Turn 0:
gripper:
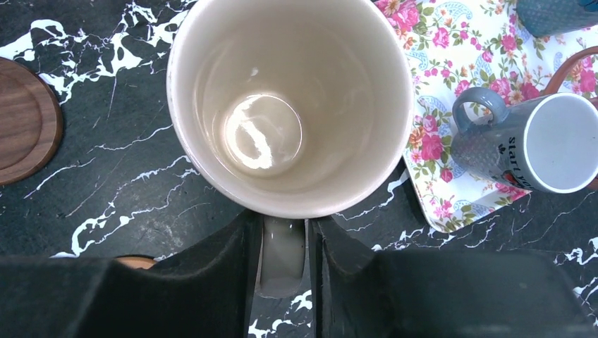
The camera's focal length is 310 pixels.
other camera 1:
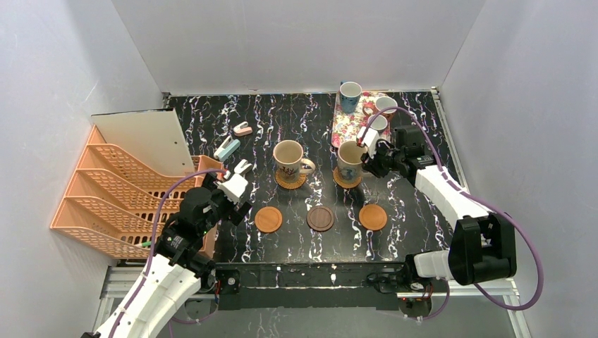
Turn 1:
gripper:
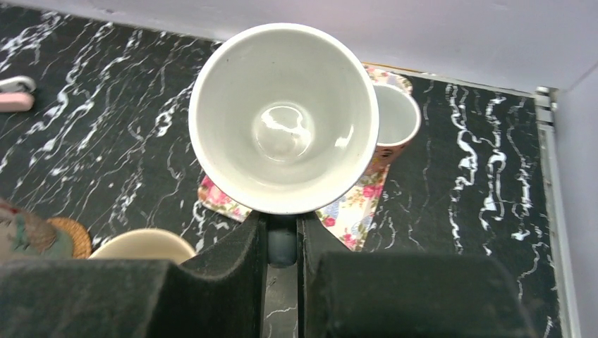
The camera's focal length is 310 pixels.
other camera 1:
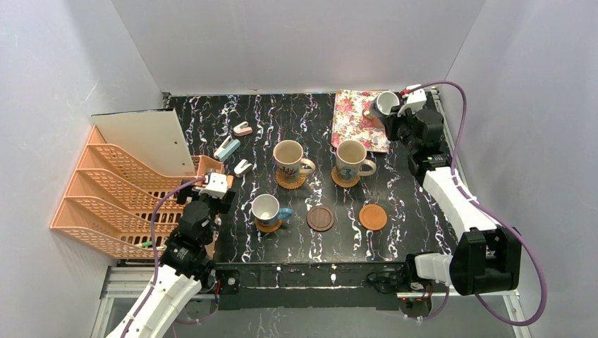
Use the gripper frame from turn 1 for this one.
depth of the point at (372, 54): 50.2 centimetres
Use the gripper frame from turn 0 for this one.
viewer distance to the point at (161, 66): 23.6 centimetres
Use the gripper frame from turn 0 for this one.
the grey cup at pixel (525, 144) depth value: 20.0 centimetres
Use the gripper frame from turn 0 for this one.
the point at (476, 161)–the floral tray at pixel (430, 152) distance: 4.1 centimetres
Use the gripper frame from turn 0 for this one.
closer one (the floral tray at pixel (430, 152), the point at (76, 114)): the point at (76, 114)
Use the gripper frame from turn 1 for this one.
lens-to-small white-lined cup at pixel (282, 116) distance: 14.4 centimetres
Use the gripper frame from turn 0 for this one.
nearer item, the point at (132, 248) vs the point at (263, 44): the point at (263, 44)
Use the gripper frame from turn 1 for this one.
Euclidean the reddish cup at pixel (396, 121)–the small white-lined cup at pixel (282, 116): 24.7 centimetres
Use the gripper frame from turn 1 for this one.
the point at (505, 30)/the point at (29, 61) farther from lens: the point at (29, 61)
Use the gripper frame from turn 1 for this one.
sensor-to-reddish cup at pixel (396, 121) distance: 35.6 centimetres
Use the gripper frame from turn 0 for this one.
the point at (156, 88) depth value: 23.5 centimetres
